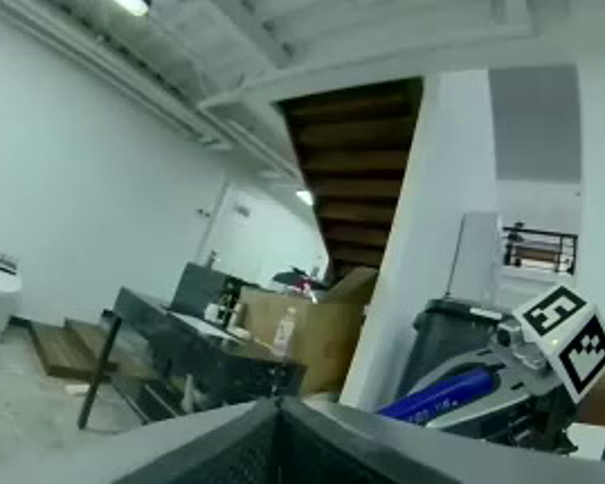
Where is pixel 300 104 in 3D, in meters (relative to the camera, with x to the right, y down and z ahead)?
(-0.004, -1.178, 2.791)

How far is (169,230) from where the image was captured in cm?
368.5

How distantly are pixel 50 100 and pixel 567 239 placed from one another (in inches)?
330.54

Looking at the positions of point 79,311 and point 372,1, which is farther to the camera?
point 79,311

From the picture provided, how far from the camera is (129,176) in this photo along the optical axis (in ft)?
10.55

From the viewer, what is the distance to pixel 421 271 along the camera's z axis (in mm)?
1902

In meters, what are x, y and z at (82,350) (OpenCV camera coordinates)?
(-1.826, 0.929, 2.433)

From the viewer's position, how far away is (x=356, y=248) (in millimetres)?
3575

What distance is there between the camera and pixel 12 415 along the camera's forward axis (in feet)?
4.28

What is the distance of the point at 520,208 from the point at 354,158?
5637 mm

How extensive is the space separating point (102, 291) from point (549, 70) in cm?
579.5

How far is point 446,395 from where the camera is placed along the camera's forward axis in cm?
29.1

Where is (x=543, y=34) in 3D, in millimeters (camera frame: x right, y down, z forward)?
(1249, -1029, 1397)

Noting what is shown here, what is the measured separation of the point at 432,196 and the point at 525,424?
5.950ft

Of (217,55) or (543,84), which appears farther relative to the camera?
(543,84)

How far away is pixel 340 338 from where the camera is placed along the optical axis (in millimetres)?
1762

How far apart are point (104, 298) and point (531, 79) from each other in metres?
5.75

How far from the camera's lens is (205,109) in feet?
10.11

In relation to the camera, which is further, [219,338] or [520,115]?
[520,115]

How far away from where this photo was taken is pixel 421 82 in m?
2.19

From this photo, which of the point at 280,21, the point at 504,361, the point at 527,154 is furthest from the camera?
the point at 527,154

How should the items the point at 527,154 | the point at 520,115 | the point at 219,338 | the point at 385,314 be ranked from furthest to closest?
the point at 527,154, the point at 520,115, the point at 385,314, the point at 219,338

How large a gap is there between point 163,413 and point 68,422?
2.152 ft
